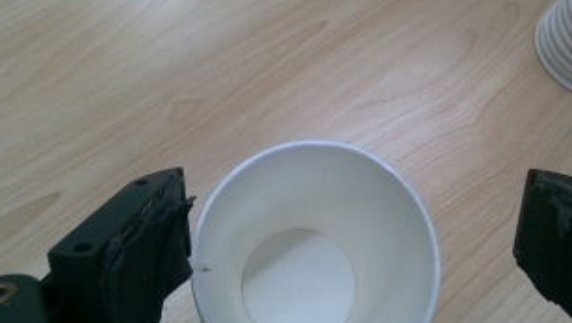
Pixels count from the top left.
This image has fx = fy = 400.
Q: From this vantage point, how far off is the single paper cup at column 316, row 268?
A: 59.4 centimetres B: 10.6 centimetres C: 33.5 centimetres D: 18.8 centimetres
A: D
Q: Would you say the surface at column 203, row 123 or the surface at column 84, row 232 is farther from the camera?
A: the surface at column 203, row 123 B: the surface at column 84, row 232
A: A
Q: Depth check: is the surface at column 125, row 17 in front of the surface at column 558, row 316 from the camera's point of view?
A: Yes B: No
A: B
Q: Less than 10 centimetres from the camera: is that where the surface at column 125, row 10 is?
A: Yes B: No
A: B
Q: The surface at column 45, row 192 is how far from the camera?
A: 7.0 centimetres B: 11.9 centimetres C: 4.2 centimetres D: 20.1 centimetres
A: D
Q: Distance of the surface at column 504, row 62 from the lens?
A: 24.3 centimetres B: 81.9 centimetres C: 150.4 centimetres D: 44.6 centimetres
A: A
